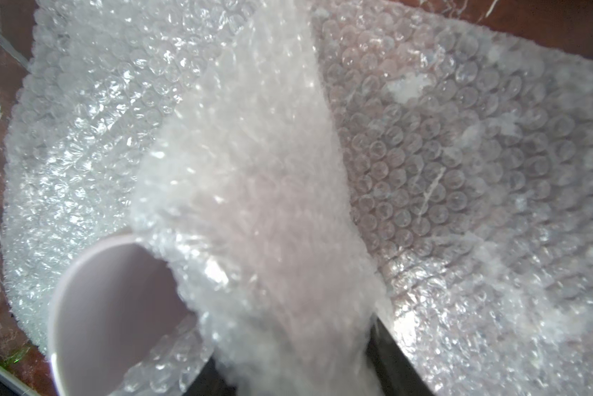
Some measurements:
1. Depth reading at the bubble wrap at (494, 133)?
12.1 cm
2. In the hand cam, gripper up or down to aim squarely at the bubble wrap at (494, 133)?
up
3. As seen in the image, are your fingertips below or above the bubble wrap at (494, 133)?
below
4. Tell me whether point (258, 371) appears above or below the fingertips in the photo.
below
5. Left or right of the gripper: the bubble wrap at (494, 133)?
right
